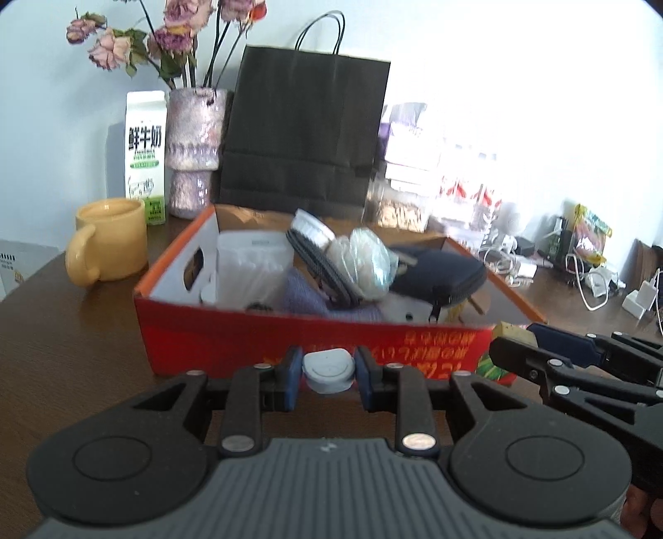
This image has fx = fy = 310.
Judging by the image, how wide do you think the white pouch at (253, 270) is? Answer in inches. 2.3
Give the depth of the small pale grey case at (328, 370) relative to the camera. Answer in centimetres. 12.1
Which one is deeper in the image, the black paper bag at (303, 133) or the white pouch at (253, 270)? black paper bag
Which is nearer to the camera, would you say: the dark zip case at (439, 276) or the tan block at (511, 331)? tan block
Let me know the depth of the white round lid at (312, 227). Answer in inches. 10.1
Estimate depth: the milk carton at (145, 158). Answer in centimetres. 41.9
